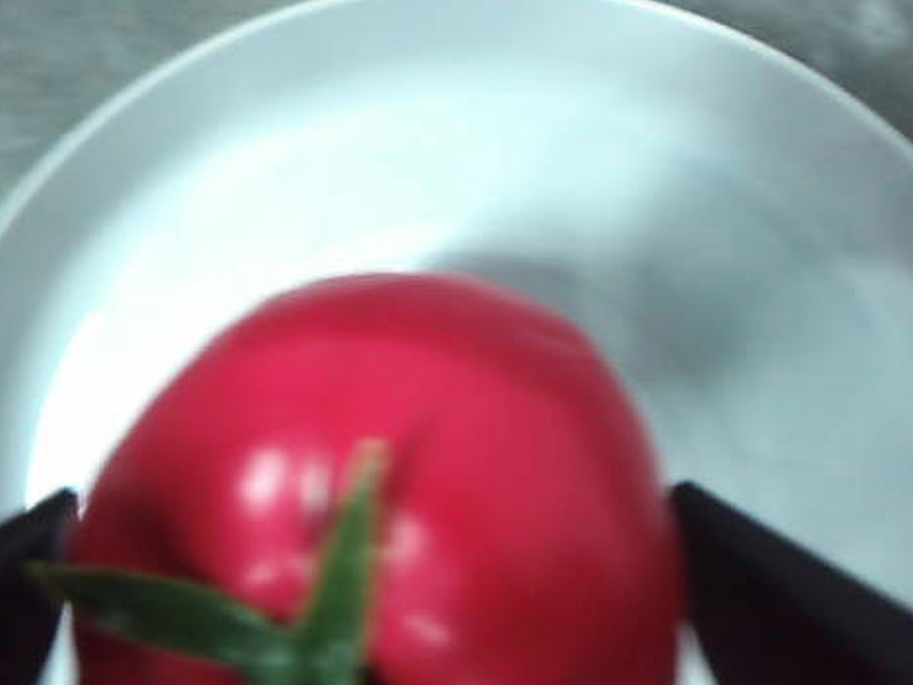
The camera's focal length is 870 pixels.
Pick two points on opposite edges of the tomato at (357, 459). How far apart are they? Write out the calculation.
True span ~ 5.8 cm
Edges: (182, 371), (678, 620)
Span in the image = sqrt((678 - 182)**2 + (620 - 371)**2) = 555 px
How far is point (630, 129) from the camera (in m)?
0.143
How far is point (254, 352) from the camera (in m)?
0.092
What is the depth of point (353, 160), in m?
0.152
